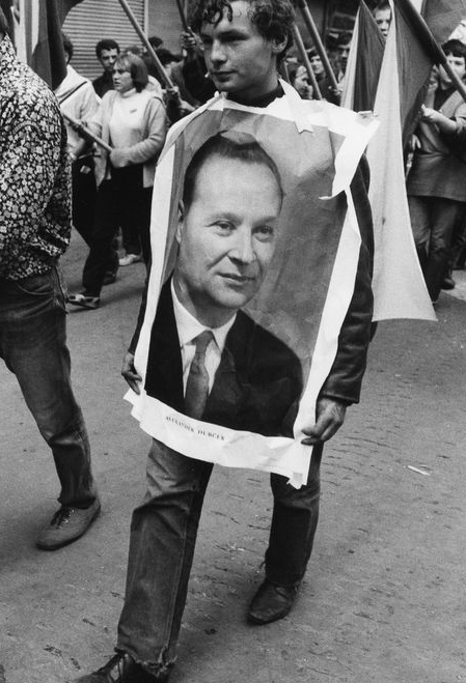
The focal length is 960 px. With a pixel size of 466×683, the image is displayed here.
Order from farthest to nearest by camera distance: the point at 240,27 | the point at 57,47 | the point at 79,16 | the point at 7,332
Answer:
the point at 79,16 → the point at 57,47 → the point at 7,332 → the point at 240,27

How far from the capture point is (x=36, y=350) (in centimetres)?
327

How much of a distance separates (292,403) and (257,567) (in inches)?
44.0

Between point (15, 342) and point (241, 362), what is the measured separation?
0.96 m

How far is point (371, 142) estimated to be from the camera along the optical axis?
4.48 meters

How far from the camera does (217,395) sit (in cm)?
263

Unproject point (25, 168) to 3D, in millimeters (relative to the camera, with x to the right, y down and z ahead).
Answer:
(-632, -528, 2904)

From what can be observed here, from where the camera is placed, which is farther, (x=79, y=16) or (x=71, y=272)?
(x=79, y=16)

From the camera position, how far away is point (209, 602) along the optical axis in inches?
129

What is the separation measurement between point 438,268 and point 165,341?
4905 millimetres

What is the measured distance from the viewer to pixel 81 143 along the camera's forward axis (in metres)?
7.32

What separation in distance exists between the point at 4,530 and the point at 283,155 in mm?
2030

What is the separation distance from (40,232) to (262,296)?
37.0 inches

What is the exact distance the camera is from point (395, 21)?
17.1ft

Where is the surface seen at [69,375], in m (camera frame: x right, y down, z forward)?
(-0.59, 0.12, 3.45)

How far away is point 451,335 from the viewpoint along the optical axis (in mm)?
6845

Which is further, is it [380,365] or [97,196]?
[97,196]

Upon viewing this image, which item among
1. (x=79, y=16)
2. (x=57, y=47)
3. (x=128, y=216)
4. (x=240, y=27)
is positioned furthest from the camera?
(x=79, y=16)

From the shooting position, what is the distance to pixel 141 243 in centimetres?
777

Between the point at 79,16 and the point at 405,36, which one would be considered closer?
the point at 405,36

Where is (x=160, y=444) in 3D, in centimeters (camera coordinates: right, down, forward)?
(-21, 29, 273)

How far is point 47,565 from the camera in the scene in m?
3.50

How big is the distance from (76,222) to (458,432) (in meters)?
3.94
